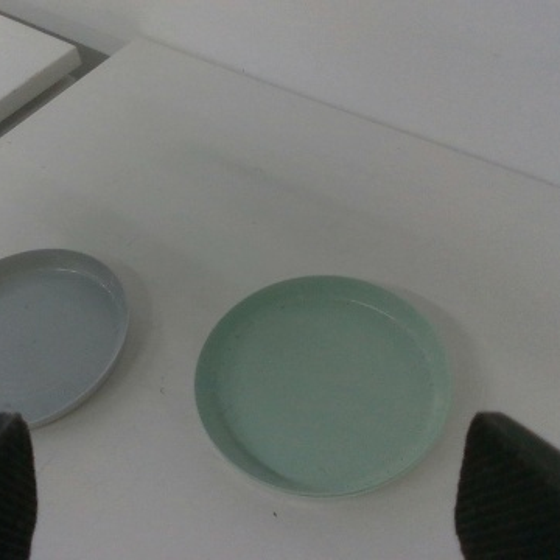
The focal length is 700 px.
For the pale mint green bowl, the width is 7.2 in.
Looking through the camera, the pale mint green bowl is about 20.8 in away.
